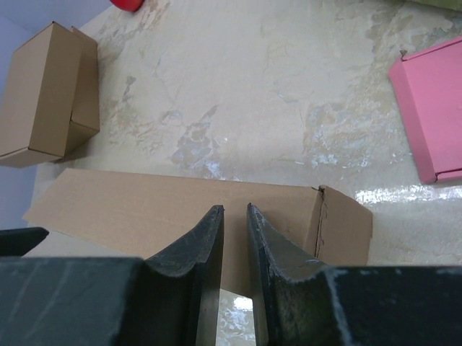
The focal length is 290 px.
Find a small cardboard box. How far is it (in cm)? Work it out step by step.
Location: (50, 107)
Edges: (49, 25), (49, 160)
Size in the image = 160 - 25 = 135 px
True size ≈ 26.3 cm
Distance = focal length · true size / size in the image = 290 · 26.3 / 135 = 56.5 cm
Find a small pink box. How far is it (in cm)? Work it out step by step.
Location: (426, 77)
Edges: (425, 50), (425, 182)
Size in the image = 182 - 50 = 132 px
True size ≈ 12.9 cm
Distance = focal length · true size / size in the image = 290 · 12.9 / 132 = 28.3 cm
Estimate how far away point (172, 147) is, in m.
0.472
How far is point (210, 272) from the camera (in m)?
0.076
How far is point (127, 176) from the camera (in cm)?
22.7
